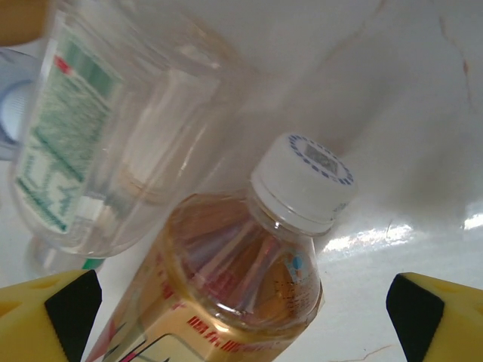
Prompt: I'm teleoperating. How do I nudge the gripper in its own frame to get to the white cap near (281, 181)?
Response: It's 11 millimeters to the right, 31 millimeters up and 13 millimeters forward.

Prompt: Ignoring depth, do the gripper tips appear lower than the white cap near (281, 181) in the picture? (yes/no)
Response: Yes.

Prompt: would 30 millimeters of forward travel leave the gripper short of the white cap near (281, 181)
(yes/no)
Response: no

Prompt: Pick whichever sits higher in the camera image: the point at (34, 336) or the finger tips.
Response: In the camera image, the finger tips appear higher than the point at (34, 336).

